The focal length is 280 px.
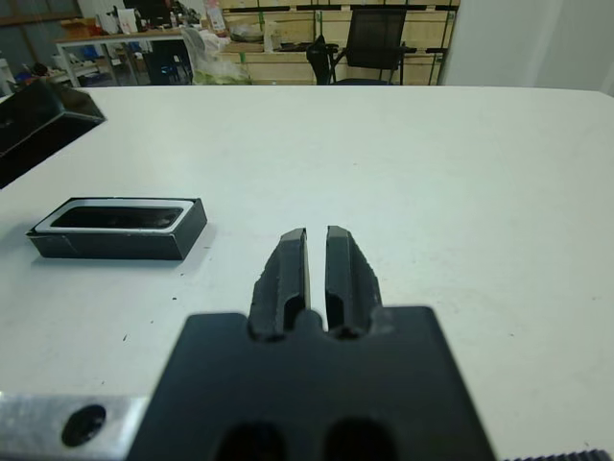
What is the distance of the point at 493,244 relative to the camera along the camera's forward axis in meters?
0.232

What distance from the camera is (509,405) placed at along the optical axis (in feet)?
0.467

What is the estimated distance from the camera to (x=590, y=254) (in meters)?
0.221

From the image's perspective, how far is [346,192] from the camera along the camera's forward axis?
0.298 m

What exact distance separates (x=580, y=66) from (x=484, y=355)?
2549mm

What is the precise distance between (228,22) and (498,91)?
8.062 feet

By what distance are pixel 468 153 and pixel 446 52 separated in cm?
234.4

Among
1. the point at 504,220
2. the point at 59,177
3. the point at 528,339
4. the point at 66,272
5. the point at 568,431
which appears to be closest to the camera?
the point at 568,431

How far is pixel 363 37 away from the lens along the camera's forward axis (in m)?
1.930

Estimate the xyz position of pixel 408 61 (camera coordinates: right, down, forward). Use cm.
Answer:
(69.6, -140.4, 215.8)

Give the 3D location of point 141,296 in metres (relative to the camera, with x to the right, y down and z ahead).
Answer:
(-0.126, 0.036, 0.204)

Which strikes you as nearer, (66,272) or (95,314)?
(95,314)

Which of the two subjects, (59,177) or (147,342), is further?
(59,177)

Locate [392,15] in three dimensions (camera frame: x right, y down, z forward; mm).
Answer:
(504, -1527, 1867)

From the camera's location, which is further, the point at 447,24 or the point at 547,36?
the point at 447,24

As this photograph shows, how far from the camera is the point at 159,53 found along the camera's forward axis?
282.8 centimetres

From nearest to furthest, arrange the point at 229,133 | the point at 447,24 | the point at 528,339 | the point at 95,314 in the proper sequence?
1. the point at 528,339
2. the point at 95,314
3. the point at 229,133
4. the point at 447,24

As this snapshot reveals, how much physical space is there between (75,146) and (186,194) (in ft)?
0.860

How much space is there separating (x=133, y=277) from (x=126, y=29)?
346.7 centimetres

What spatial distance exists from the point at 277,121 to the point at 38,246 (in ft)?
1.180

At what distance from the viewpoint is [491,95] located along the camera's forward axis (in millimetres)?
560

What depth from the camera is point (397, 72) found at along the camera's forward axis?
2145 mm

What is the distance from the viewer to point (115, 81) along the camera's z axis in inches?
128.08
